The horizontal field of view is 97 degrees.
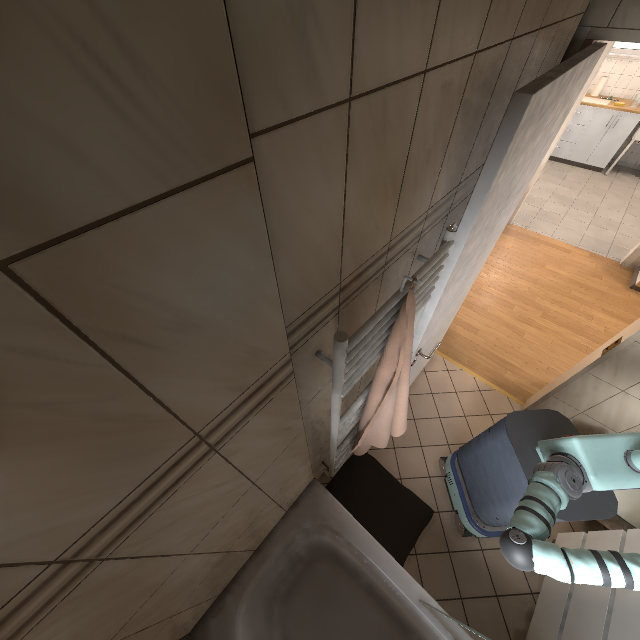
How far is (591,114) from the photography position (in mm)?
4305

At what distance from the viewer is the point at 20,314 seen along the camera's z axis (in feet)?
0.626

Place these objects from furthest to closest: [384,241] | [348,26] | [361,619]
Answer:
[361,619] → [384,241] → [348,26]

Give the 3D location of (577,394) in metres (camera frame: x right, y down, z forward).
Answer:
(1.657, 0.479, 1.814)

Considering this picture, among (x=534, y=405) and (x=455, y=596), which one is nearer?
(x=455, y=596)

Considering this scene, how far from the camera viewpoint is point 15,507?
0.263 meters

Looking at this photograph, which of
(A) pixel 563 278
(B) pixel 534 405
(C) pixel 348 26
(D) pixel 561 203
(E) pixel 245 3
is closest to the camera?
(E) pixel 245 3

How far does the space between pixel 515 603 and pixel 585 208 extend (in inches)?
188.93

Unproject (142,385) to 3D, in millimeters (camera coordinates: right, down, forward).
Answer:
(-191, 70, 303)

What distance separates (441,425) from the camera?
7.039 ft

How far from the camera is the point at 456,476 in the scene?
171.5 centimetres

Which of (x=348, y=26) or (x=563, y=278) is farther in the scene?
(x=563, y=278)

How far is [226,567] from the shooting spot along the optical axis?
1046mm

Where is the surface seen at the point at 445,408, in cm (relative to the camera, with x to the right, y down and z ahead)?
(99.1, 69.9, 222.7)

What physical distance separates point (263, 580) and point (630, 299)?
13.355ft

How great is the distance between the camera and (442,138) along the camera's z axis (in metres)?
0.641

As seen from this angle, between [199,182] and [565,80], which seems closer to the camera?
[199,182]

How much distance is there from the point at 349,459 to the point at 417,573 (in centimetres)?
69.8

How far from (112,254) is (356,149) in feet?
1.227

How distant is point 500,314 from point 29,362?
10.812ft

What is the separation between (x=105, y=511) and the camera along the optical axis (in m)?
0.364

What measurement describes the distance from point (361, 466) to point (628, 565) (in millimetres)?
1459

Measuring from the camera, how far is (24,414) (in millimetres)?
226
